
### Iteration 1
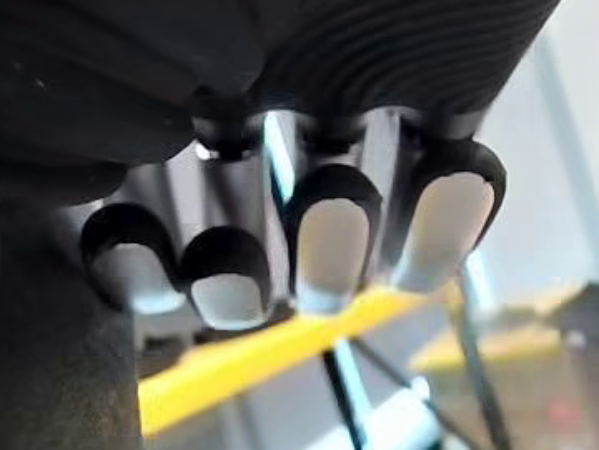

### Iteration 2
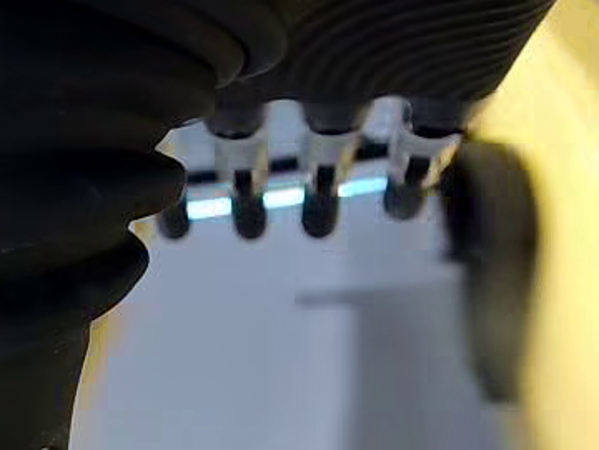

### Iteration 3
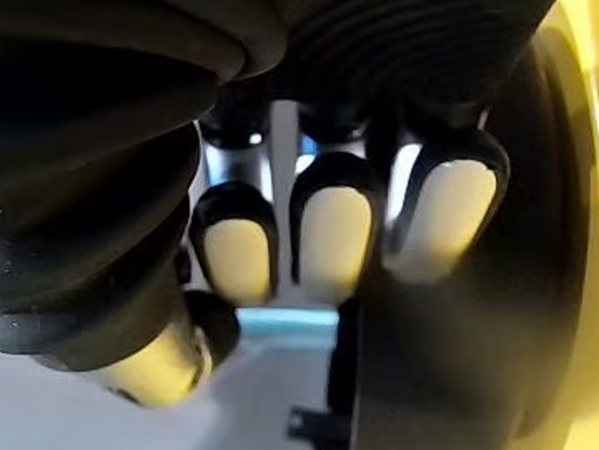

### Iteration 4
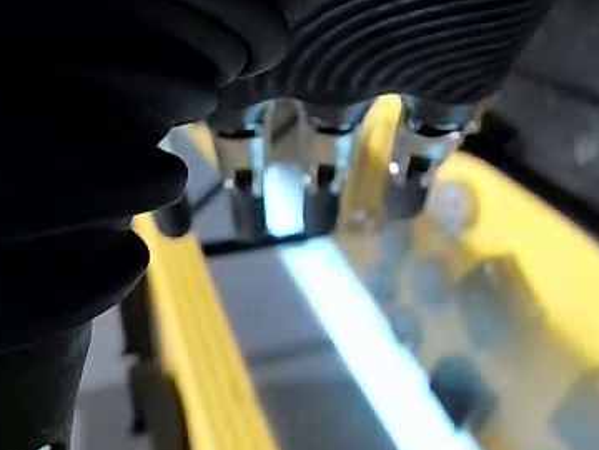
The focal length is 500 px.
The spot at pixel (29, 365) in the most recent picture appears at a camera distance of 6.5 cm.
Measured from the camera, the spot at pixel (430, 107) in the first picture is 8.8 cm away.
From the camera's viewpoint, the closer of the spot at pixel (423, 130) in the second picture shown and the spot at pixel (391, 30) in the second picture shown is the spot at pixel (391, 30) in the second picture shown.
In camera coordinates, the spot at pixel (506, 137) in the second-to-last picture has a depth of 16.7 cm.
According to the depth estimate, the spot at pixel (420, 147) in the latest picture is 16.2 cm from the camera.
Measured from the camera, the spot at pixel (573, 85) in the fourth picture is 23.5 cm away.
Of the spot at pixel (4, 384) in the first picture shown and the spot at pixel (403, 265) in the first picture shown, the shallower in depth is the spot at pixel (4, 384) in the first picture shown.
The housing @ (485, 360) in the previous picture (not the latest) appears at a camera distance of 13.9 cm.
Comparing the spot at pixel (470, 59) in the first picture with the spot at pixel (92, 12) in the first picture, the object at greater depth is the spot at pixel (470, 59) in the first picture.
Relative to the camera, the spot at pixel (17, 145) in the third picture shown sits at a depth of 4.7 cm.
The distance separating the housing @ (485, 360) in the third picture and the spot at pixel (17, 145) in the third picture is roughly 12.8 cm.
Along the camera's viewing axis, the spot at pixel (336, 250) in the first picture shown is 9.5 cm out.
